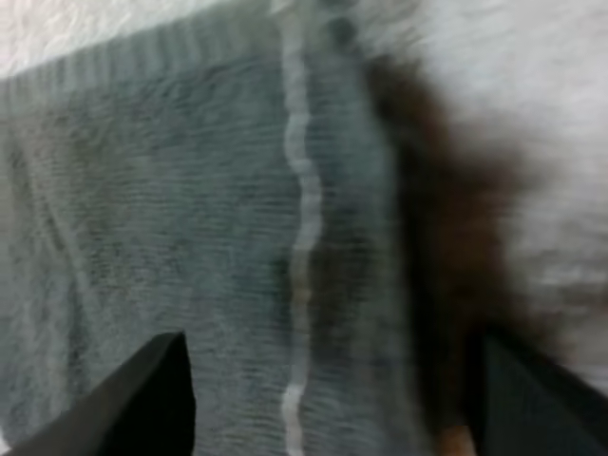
the spot at 553,130 camera distance - 0.09 metres.
the spot at 570,21 camera distance - 0.09 metres.
the spot at 556,56 camera distance - 0.09 metres.
